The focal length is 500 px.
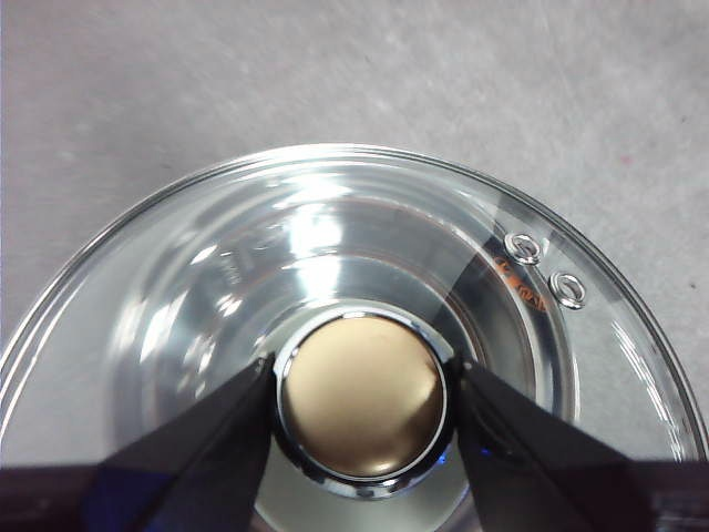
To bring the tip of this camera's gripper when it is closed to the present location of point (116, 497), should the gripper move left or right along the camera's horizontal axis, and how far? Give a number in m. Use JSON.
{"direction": "left", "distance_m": 0.028}

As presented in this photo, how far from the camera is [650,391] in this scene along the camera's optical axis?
0.581ft

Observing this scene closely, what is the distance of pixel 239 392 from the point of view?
10.5cm

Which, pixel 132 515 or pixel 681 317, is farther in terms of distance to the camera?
pixel 681 317

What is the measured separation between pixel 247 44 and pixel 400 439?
1.643 feet

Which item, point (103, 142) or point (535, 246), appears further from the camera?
point (103, 142)

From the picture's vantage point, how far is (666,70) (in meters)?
0.540

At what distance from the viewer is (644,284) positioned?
0.445m

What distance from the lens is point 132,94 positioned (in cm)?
48.3

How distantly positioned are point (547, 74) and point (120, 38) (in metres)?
0.439

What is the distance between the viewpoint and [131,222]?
185 mm

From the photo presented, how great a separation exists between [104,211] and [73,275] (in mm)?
291

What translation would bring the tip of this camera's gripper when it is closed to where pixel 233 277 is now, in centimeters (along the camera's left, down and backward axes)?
(5.1, -2.3, -6.7)

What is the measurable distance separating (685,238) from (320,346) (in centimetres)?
46.6

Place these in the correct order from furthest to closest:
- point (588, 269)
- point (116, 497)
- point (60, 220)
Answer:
point (60, 220)
point (588, 269)
point (116, 497)

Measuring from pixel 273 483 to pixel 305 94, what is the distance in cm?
42.9

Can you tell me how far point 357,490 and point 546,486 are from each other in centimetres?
4.4

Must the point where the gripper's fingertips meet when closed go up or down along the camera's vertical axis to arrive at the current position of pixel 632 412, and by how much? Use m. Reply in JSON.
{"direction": "down", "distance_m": 0.083}

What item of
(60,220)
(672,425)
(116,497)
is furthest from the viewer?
(60,220)

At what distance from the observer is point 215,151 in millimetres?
464

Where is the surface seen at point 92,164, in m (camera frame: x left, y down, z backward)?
(0.242, -0.091, -0.453)

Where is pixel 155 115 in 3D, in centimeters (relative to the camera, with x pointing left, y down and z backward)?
(19.4, -14.2, -47.5)

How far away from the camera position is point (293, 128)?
480 mm

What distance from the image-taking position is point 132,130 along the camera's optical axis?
0.468 m

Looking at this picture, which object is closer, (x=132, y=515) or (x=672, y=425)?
(x=132, y=515)

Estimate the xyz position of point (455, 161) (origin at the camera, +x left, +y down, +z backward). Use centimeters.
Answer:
(-8.8, -10.0, -47.8)

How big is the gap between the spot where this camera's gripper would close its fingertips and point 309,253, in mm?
83
